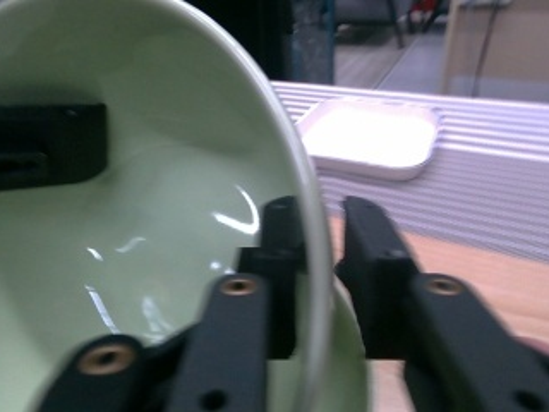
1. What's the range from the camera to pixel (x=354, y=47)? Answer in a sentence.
In camera coordinates, pixel (x=354, y=47) has a depth of 301.9 centimetres.
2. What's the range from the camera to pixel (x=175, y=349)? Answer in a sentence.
In camera coordinates, pixel (x=175, y=349) has a depth of 6.2 centimetres.
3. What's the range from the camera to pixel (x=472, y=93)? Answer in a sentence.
In camera coordinates, pixel (x=472, y=93) has a depth of 147.3 centimetres.
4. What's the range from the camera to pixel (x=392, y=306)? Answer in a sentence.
In camera coordinates, pixel (x=392, y=306) has a depth of 7.2 centimetres.
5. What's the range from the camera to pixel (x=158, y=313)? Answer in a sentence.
In camera coordinates, pixel (x=158, y=313) has a depth of 15.5 centimetres.
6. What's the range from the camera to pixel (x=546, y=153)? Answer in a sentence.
In camera coordinates, pixel (x=546, y=153) has a depth of 36.2 centimetres.
